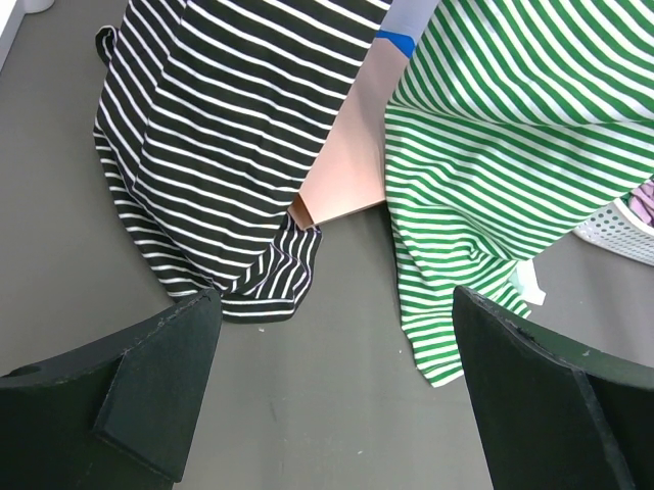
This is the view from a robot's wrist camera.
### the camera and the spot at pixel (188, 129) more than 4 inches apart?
Yep

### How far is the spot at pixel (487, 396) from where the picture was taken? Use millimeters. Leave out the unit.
113

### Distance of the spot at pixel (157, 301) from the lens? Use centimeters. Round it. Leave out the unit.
28

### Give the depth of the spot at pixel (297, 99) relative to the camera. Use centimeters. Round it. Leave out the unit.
20

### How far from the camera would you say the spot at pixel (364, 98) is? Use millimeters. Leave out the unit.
423

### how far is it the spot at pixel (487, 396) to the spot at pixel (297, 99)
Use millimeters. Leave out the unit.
162

